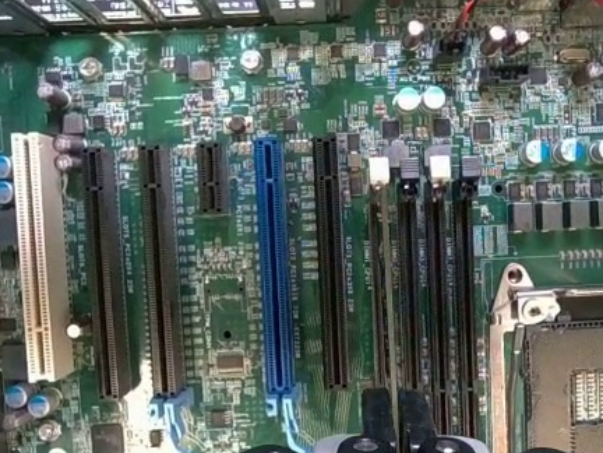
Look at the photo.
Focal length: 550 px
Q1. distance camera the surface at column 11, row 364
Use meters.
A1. 0.206 m

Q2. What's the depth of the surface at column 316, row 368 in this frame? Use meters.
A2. 0.204 m

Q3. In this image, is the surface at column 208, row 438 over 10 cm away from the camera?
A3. yes

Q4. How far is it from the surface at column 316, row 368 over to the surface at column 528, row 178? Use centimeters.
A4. 10.6 cm

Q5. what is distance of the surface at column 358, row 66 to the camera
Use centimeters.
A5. 20.4 cm

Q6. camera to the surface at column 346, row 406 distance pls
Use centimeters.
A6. 20.3 cm

